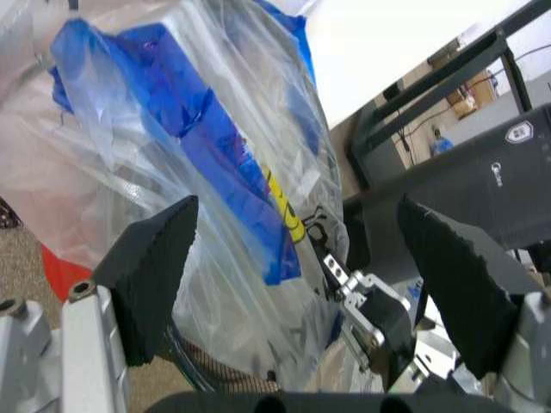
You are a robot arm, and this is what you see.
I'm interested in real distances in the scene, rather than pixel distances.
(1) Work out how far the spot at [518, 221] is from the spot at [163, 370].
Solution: Roughly 72 cm
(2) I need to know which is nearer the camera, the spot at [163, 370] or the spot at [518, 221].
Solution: The spot at [163, 370]
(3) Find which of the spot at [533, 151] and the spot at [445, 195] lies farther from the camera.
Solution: The spot at [445, 195]
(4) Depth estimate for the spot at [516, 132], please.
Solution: Roughly 57 cm
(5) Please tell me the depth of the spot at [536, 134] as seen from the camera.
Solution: Roughly 54 cm
